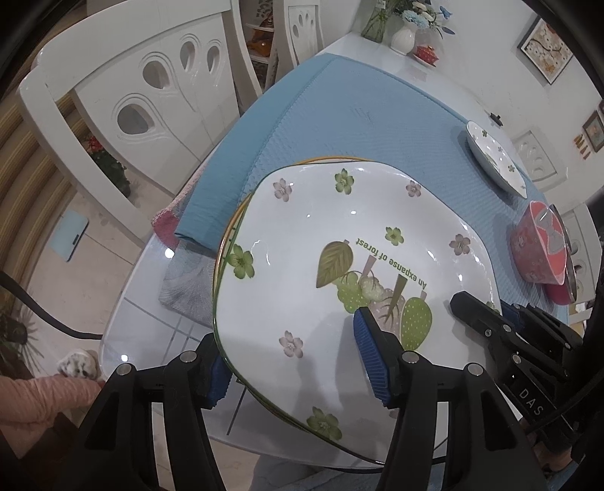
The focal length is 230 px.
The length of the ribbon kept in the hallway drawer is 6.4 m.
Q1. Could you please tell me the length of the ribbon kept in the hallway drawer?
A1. 6.4 m.

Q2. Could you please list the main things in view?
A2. Plates, a pink patterned bowl, a table with a blue cloth, white chairs, a vase of flowers, framed pictures and a black gripper are in view.

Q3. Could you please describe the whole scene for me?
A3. A black gripper with blue pads is at a large white plate decorated with leaves, fruit and small flowers, on a table partly covered by a blue cloth. White chairs stand around the table, and another plate and a pink patterned bowl sit on the right. Flowers in a vase and framed pictures can be seen in the background.

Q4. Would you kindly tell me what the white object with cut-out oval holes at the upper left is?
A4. A chair.

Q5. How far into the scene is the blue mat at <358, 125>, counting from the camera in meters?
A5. ~0.243 meters

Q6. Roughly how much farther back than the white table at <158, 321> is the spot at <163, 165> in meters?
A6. ~0.090 meters

